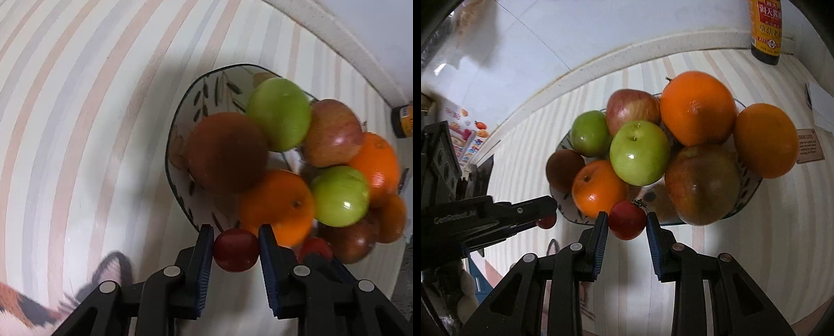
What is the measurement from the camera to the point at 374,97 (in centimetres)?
28.3

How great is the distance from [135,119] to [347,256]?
224 millimetres

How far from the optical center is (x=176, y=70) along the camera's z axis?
0.176 meters

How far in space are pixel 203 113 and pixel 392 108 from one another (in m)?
0.413

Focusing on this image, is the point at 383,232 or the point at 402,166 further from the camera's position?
the point at 402,166

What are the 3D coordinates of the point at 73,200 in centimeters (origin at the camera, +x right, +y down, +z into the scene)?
(-10.4, 2.3, 14.4)

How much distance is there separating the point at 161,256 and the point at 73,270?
7.9 centimetres

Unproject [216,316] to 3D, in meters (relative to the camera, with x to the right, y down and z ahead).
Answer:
(0.004, 0.141, 0.171)

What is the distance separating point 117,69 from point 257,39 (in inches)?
5.97

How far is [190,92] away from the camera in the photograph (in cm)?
14.9

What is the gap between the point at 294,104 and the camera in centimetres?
14.2

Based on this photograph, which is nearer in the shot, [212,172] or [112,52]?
[212,172]

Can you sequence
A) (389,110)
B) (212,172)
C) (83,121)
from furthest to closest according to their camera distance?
(389,110), (83,121), (212,172)

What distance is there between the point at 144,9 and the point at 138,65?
2.79 inches

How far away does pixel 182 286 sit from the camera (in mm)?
71

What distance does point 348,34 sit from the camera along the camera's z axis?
21.4cm

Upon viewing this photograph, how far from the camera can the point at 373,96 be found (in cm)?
28.3

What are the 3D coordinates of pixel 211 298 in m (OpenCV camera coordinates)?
(0.001, 0.118, 0.171)

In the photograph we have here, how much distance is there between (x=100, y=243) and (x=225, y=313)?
0.433ft

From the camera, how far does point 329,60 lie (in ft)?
0.805

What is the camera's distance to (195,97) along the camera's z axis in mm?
154

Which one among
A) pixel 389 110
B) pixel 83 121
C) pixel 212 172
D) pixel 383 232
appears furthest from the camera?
pixel 389 110

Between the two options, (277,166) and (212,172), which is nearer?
(212,172)
